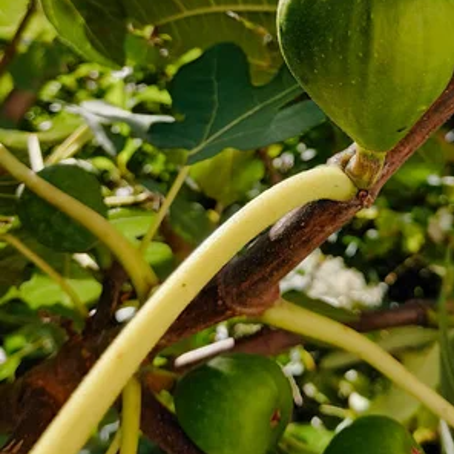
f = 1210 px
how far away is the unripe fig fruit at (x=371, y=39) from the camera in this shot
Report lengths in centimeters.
Roughly 27.6 cm.
